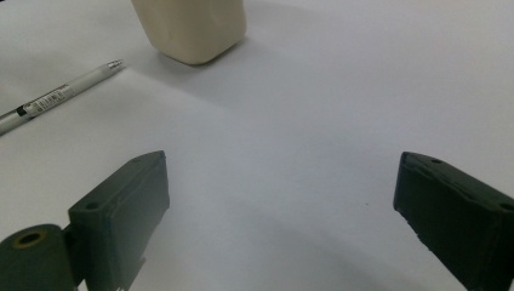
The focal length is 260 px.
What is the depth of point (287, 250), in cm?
13.1
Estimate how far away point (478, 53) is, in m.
0.219
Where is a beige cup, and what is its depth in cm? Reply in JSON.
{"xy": [193, 27], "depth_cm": 21.3}
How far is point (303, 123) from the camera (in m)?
0.187
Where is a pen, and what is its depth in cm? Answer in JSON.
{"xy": [16, 118], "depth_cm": 21.1}
